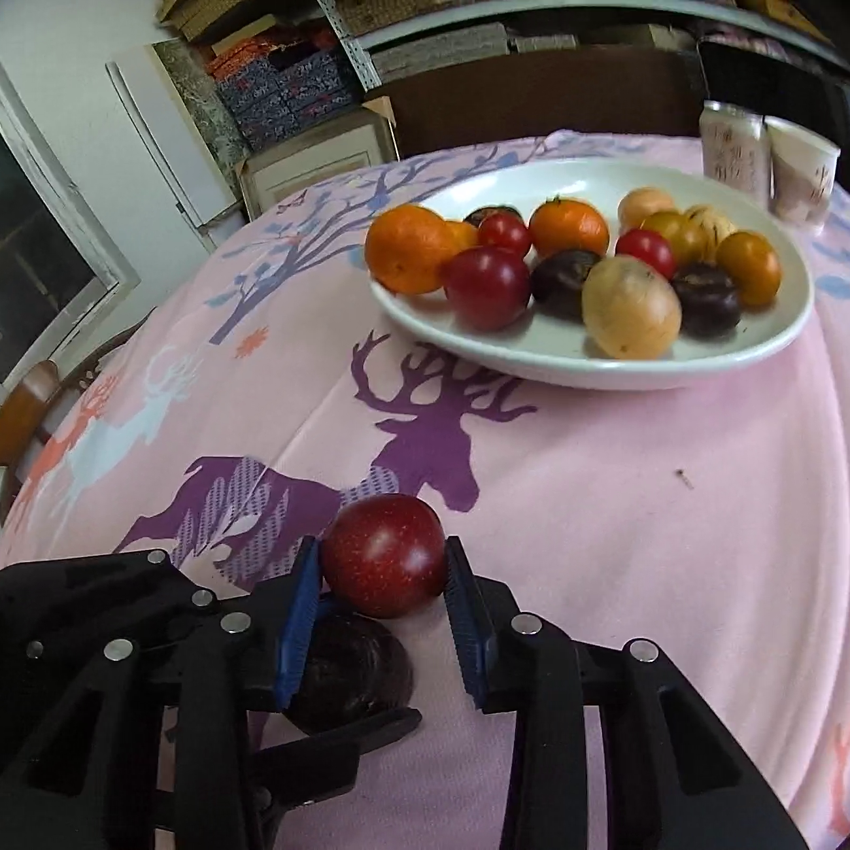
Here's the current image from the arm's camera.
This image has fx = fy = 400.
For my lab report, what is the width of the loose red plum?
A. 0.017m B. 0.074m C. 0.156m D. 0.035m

D. 0.035m

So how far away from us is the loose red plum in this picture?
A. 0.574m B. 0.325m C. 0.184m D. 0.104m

D. 0.104m

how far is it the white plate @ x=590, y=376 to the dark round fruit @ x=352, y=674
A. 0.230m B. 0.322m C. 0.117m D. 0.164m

C. 0.117m

